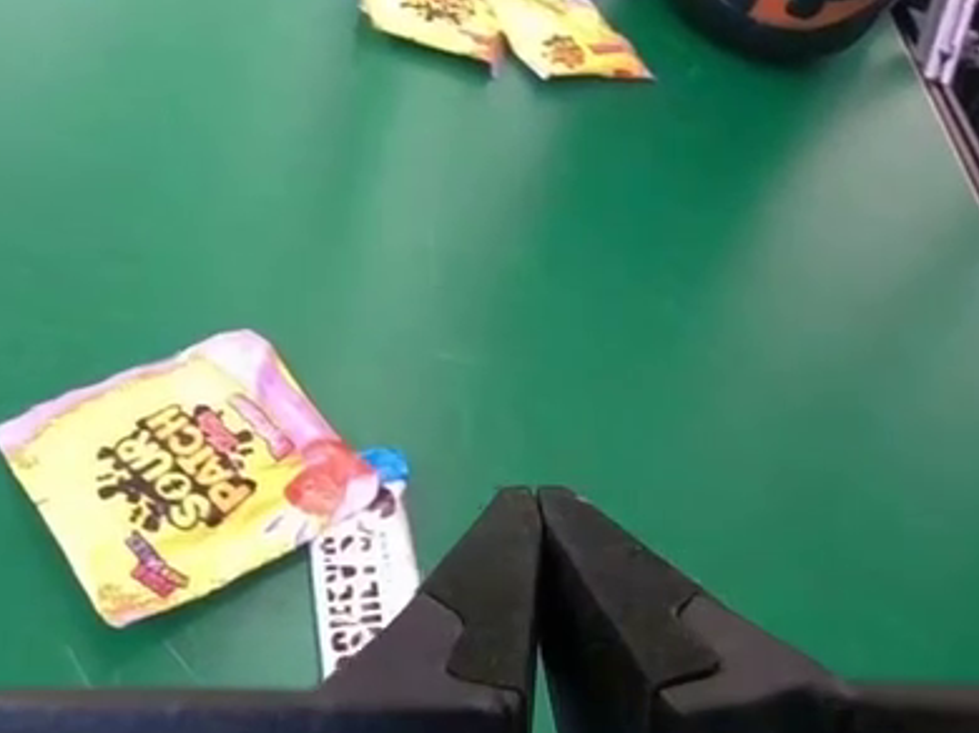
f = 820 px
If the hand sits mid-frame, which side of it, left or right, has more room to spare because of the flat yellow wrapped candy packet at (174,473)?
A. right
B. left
A. right
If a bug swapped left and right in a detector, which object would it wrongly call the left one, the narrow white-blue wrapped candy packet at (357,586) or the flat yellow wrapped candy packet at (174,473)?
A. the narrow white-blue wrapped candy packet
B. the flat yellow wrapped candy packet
A. the narrow white-blue wrapped candy packet
